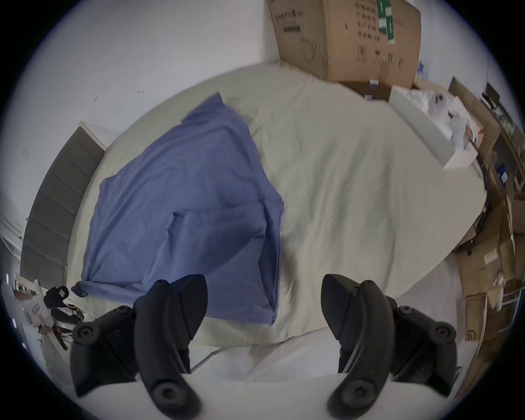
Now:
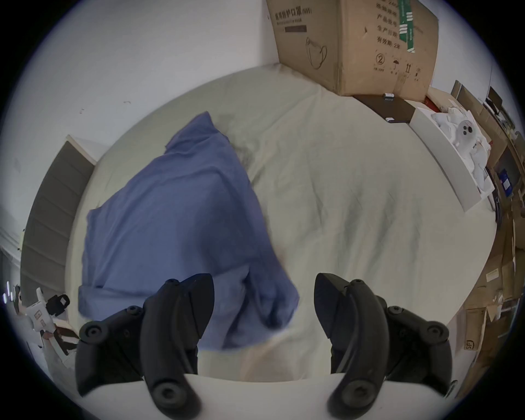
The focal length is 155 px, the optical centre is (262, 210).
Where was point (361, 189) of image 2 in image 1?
[336, 136]
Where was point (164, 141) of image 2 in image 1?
[179, 118]
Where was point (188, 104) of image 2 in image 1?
[199, 91]
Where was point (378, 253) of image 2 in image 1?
[352, 174]
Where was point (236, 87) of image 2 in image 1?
[242, 78]
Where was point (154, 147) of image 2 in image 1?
[171, 123]
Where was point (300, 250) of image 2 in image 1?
[288, 170]
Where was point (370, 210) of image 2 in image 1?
[343, 148]
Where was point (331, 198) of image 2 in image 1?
[312, 140]
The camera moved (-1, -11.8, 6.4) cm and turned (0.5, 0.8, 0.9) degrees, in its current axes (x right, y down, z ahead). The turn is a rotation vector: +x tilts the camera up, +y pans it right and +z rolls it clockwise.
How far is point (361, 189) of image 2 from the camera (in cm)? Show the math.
Match in image 1: (336, 136)
Lens distortion: too large to triangulate
Depth: about 21.0 cm
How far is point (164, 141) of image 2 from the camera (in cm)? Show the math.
Match in image 1: (179, 118)
Lens distortion: too large to triangulate
Depth: about 39.8 cm
